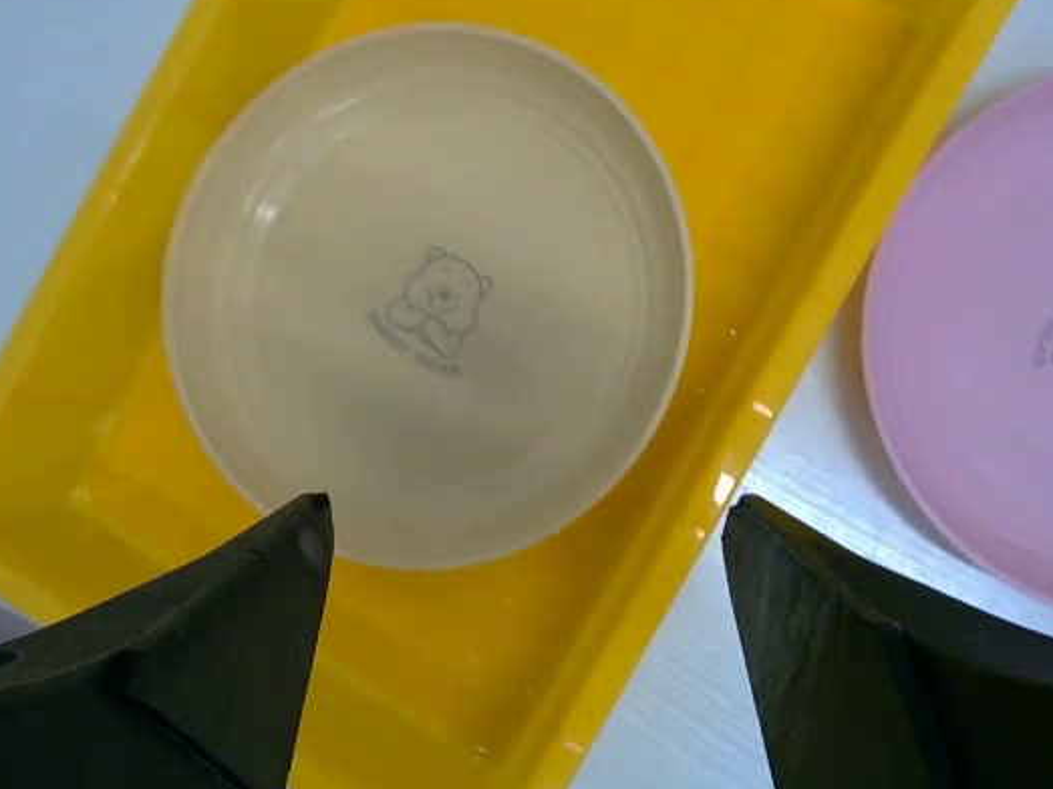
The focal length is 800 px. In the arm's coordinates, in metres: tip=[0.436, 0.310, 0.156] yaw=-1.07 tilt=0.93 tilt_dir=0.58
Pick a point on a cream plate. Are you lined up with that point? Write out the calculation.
Cream plate: pixel (427, 288)
Spot straight below the gripper: (573, 485)
Error right in the image ≈ -0.058 m
Error up in the image ≈ 0.076 m
Image right, in the arm's axes = (cos(yaw), sin(yaw)) = (cos(-1.07), sin(-1.07)) = (0.480, -0.877)
Image up, in the arm's axes = (-sin(yaw), cos(yaw)) = (0.877, 0.480)
Move = error right * image right + error up * image up = -0.058 * (0.480, -0.877) + 0.076 * (0.877, 0.480) = (0.039, 0.087) m
New position = tip + move = (0.436, 0.310) + (0.039, 0.087) = (0.475, 0.397) m
Length of the move = sqrt(0.039^2 + 0.087^2) = 0.095 m
Lined up (within 0.02 m)? 0.095 >= 0.02, so no
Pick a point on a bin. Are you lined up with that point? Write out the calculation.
Bin: pixel (800, 127)
Spot straight below the gripper: (573, 485)
Error right in the image ≈ 0.088 m
Error up in the image ≈ 0.136 m
Image right, in the arm's axes = (cos(yaw), sin(yaw)) = (cos(-1.07), sin(-1.07)) = (0.480, -0.877)
Image up, in the arm's axes = (-sin(yaw), cos(yaw)) = (0.877, 0.480)
Move = error right * image right + error up * image up = 0.088 * (0.480, -0.877) + 0.136 * (0.877, 0.480) = (0.162, -0.012) m
New position = tip + move = (0.436, 0.310) + (0.162, -0.012) = (0.598, 0.298) m
Length of the move = sqrt(0.162^2 + (-0.012)^2) = 0.162 m
Lined up (within 0.02 m)? 0.162 >= 0.02, so no
